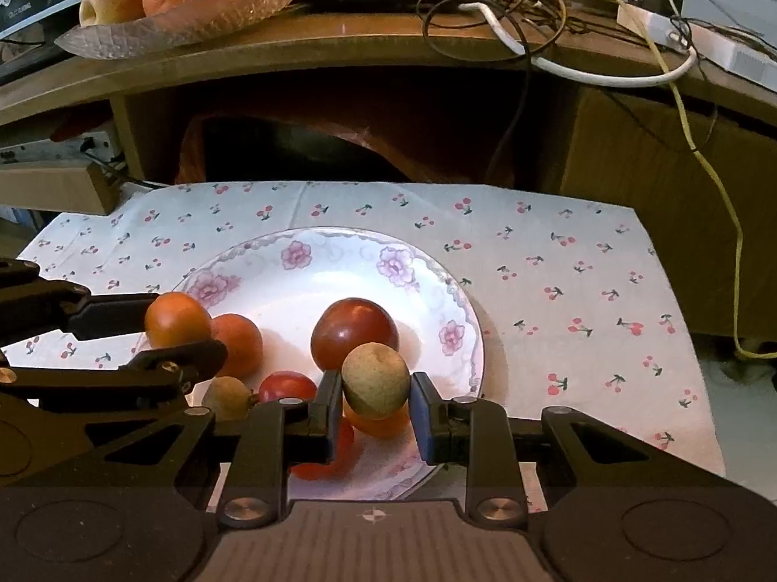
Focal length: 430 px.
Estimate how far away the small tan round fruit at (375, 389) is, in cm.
14.1
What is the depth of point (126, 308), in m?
0.166
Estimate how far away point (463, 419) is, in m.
0.101
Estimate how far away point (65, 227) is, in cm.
35.8
